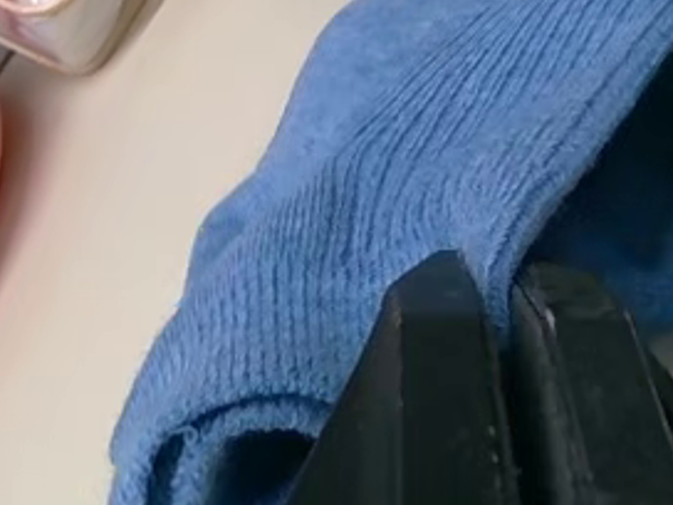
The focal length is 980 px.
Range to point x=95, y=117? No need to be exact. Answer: 0.31 metres.
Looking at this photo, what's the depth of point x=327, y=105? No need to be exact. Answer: 0.14 metres.
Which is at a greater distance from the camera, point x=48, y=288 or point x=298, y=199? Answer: Point x=48, y=288.
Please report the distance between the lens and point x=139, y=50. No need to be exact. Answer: 0.30 metres.
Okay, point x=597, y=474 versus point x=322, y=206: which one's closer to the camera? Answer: Point x=597, y=474.
